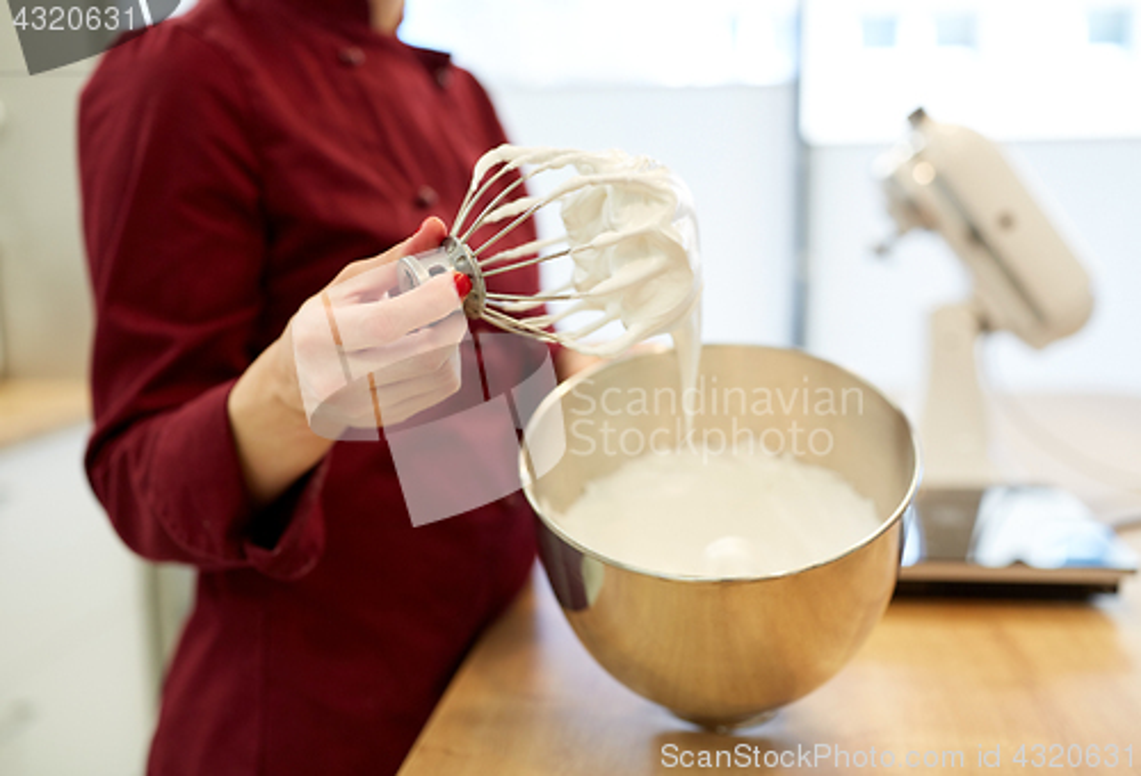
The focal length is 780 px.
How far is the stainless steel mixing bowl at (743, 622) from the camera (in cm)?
45.1
